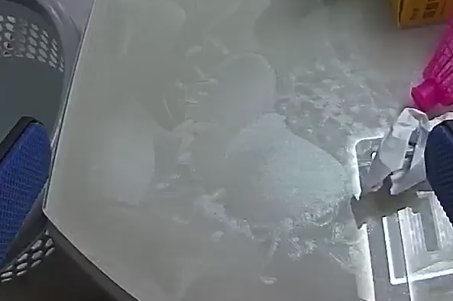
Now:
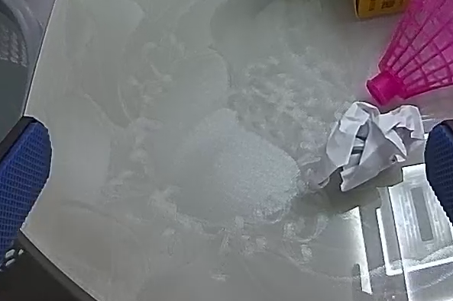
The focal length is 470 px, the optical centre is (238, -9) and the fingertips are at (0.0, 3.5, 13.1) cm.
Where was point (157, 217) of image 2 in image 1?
[205, 219]
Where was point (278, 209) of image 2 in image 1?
[327, 212]
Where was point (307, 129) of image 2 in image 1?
[353, 134]
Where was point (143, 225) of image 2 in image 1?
[190, 227]
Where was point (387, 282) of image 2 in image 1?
[428, 284]
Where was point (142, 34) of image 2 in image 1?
[185, 37]
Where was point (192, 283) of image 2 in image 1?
[240, 286]
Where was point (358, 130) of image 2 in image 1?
[410, 136]
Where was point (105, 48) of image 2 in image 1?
[147, 49]
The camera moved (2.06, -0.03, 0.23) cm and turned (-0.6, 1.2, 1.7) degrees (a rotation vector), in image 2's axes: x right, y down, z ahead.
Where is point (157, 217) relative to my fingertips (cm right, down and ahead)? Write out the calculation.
Match in image 1: (205, 219)
Lens distortion: too large to triangulate
Depth by eye ≈ 19.0 cm
Right of the camera ≈ -3.6 cm
Down from the camera ≈ 10.1 cm
Offset = (right, down, depth) − fingertips = (-3.6, 10.1, 19.0) − (0.0, 3.5, 13.1) = (-3.6, 6.6, 5.9) cm
Between the fingers? no
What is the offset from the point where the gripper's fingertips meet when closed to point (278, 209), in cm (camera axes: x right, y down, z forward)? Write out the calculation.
Match in image 1: (327, 212)
Lens distortion: too large to triangulate
Depth by eye ≈ 18.9 cm
Right of the camera ≈ 1.8 cm
Down from the camera ≈ 9.6 cm
Offset = (right, down, depth) − fingertips = (1.8, 9.6, 18.9) − (0.0, 3.5, 13.1) = (1.8, 6.1, 5.8) cm
Between the fingers? no
